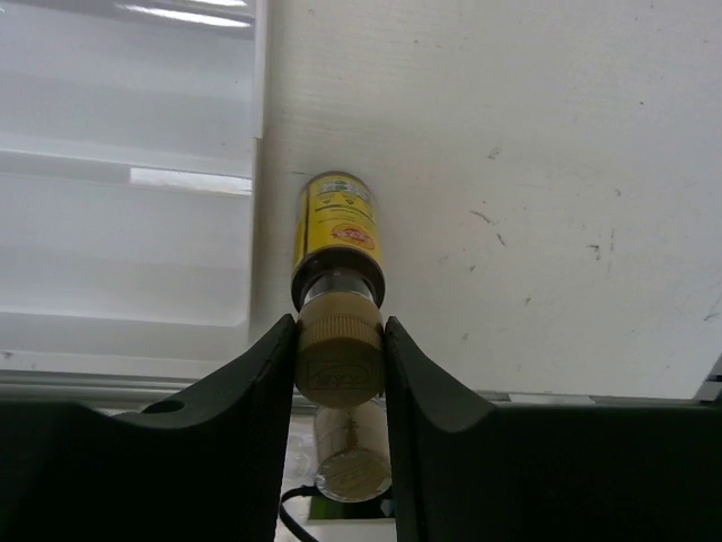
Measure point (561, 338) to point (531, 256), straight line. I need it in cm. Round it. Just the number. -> 8
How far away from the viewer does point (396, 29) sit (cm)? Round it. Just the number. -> 22
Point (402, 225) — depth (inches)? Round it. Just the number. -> 11
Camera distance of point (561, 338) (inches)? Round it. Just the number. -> 13
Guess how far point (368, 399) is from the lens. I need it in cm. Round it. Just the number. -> 14
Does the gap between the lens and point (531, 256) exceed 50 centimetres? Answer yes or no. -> No
